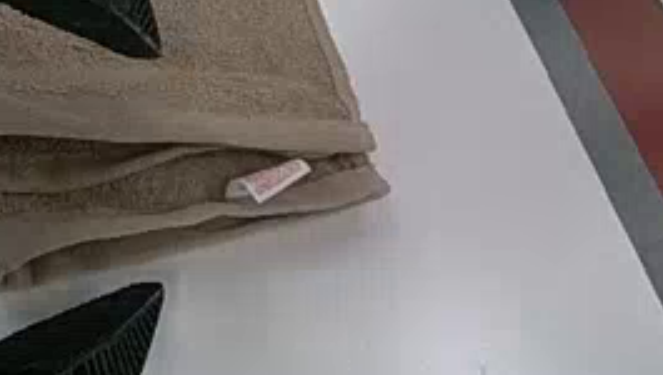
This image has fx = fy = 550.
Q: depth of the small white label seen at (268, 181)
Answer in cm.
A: 23.8 centimeters
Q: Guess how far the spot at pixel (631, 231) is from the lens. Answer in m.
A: 1.690 meters
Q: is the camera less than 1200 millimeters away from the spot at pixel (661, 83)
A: no
